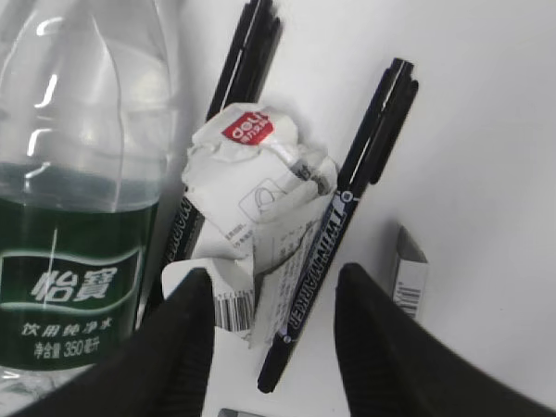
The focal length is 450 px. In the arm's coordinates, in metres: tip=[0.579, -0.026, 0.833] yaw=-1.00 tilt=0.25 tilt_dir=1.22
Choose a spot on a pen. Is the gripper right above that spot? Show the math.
Pen: pixel (348, 203)
Where the gripper would land: (284, 267)
Offset right in the picture ≈ 0.020 m
Offset up in the picture ≈ 0.017 m
Picture right, in the arm's axes = (cos(yaw), sin(yaw)) = (cos(-1.00), sin(-1.00)) = (0.540, -0.841)
Picture up, in the arm's axes = (-sin(yaw), cos(yaw)) = (0.841, 0.540)
Move = offset right × picture right + offset up × picture up = 0.020 × (0.540, -0.841) + 0.017 × (0.841, 0.540) = (0.025, -0.008) m
Goal = tip + move = (0.579, -0.026) + (0.025, -0.008) = (0.604, -0.034) m
Length of the move = √(0.025² + (-0.008)²) = 0.026 m
Lined up (within 0.02 m)? 0.026 ≥ 0.02, so no
